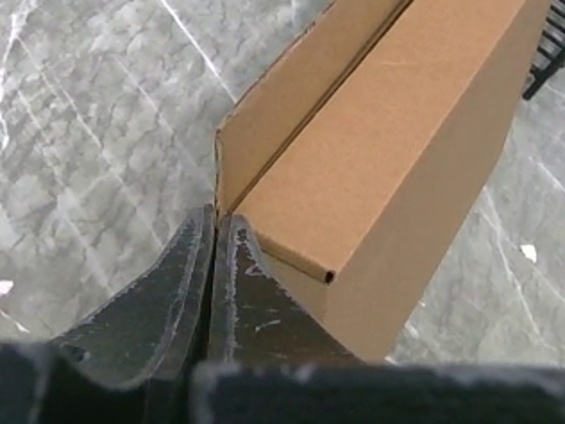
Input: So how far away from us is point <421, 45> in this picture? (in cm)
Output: Roughly 20.7 centimetres.
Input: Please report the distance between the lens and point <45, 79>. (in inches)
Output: Roughly 12.8 inches.
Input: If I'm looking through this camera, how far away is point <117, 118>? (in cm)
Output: Roughly 32.7 centimetres.
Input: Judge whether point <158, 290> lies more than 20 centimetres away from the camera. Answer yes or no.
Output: No.
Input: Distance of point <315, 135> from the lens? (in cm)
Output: Roughly 18.0 centimetres.
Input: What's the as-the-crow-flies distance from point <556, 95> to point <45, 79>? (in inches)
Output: Roughly 11.3 inches.
